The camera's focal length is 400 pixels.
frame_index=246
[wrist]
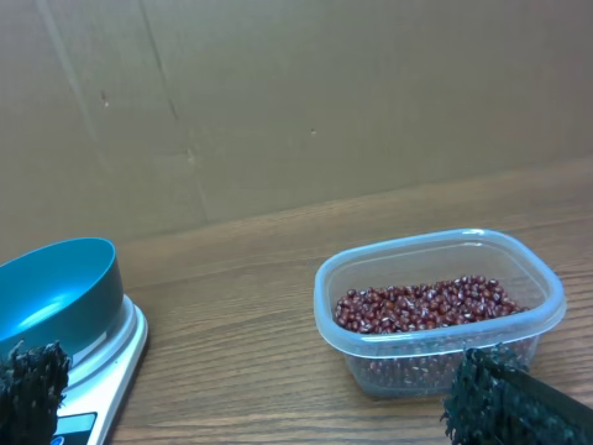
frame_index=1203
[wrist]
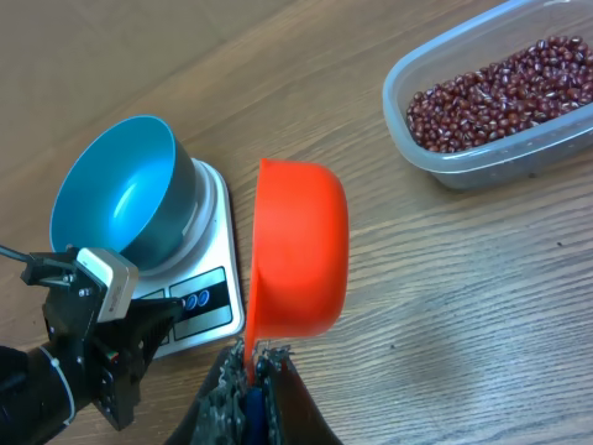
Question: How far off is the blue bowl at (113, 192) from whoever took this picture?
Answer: Roughly 0.445 meters.

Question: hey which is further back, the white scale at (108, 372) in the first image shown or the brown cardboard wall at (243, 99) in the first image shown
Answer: The brown cardboard wall.

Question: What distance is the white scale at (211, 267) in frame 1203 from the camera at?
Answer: Roughly 0.384 meters.

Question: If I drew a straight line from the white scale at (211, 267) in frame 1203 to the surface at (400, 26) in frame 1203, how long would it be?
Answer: Roughly 0.325 meters.

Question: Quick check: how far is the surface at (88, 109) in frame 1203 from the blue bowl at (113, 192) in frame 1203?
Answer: Roughly 0.287 meters.

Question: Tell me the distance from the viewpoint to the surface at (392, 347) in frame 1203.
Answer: Roughly 0.307 meters.

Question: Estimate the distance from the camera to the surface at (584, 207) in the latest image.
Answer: Roughly 0.293 meters.

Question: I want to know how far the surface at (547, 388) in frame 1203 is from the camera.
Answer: Roughly 0.259 meters.

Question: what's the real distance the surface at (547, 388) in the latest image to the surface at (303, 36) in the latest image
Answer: Roughly 0.444 meters.

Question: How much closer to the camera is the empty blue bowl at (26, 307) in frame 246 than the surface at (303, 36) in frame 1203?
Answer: 0.105 meters.

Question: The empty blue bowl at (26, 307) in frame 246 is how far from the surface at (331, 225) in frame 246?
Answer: Roughly 0.376 meters.

